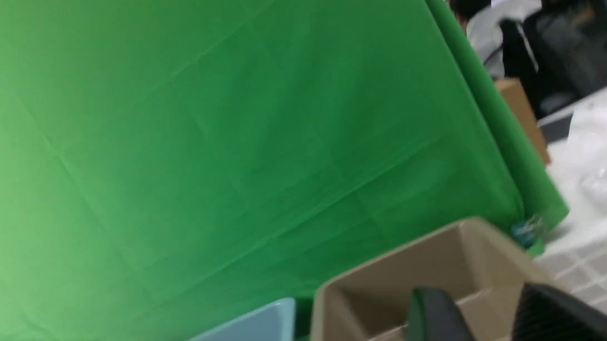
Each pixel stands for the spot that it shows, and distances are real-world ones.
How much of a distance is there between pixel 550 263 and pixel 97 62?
2.032 ft

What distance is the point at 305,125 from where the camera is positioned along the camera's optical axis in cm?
63.4

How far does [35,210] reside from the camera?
0.68 meters

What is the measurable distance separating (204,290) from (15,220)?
10.80 inches

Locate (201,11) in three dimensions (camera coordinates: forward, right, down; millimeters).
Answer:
(615, -123, -191)

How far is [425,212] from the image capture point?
65.3cm

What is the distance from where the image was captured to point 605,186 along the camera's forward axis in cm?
75.9

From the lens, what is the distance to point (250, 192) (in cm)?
65.6

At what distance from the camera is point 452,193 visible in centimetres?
64.8

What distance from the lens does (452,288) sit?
0.65 meters

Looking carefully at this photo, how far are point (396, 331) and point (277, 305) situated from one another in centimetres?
16.1

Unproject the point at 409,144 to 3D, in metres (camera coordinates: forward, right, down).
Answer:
(0.638, 0.133, -0.033)

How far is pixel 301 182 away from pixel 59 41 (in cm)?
35.1

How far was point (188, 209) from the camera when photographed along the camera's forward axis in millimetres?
664

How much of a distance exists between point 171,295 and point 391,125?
1.232 ft

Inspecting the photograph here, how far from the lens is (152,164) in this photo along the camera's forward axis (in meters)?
0.66

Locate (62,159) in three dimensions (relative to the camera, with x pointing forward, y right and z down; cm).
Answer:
(66.4, -31.7, -1.5)

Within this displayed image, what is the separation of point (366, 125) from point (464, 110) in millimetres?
119
